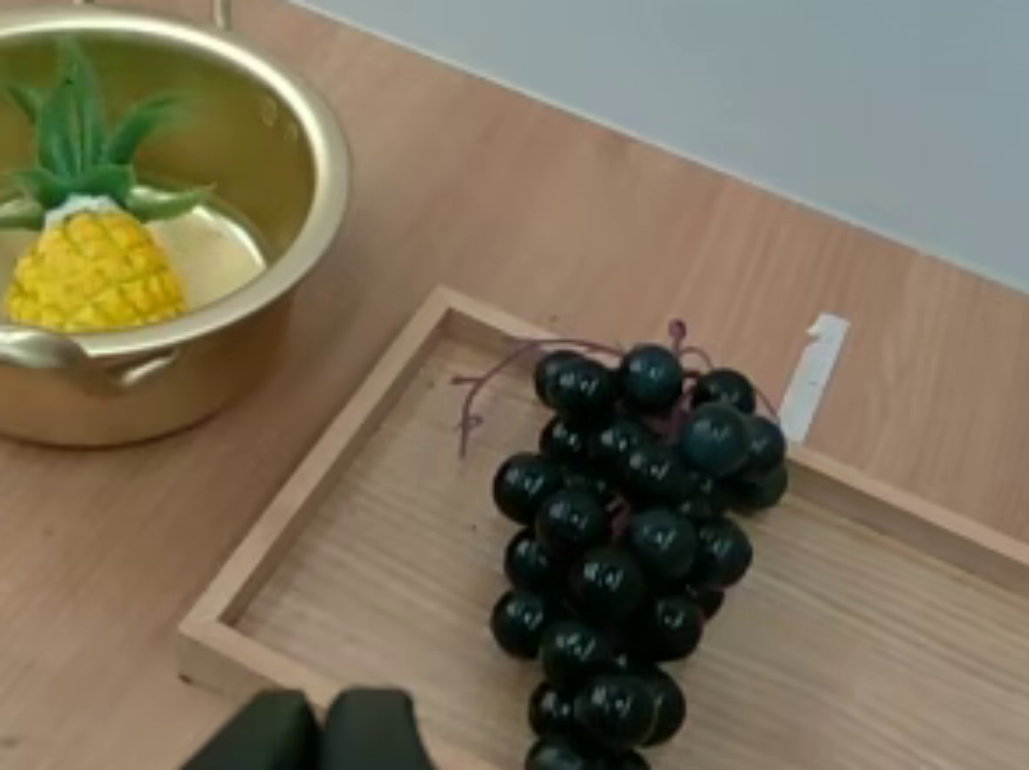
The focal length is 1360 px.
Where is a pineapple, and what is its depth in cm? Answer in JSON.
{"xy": [92, 246], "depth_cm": 41.8}
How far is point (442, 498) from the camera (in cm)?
43.1
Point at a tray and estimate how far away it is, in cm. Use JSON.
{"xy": [999, 736], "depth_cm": 39.9}
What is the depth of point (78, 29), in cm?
46.7
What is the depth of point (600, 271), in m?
0.523
